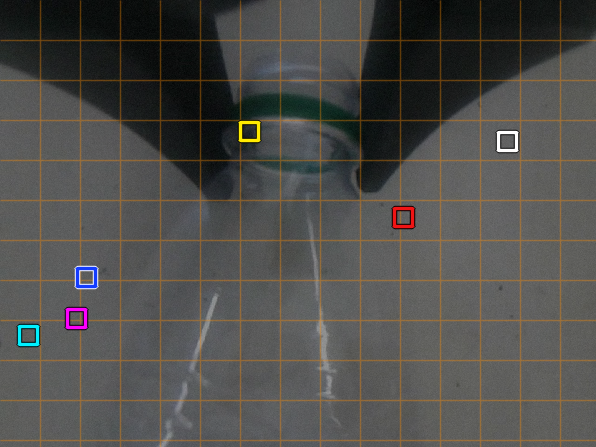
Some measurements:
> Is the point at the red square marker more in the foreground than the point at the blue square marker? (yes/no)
no
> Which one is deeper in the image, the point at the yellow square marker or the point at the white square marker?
Between the point at the white square marker and the point at the yellow square marker, the object deeper in the scene is the point at the white square marker.
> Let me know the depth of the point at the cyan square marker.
Measured from the camera, the point at the cyan square marker is 11.9 centimetres away.
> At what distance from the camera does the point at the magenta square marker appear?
From the lens, the point at the magenta square marker is about 12.2 centimetres away.
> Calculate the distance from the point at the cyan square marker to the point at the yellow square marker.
A string stretched from the point at the cyan square marker to the point at the yellow square marker would measure 7.8 centimetres.
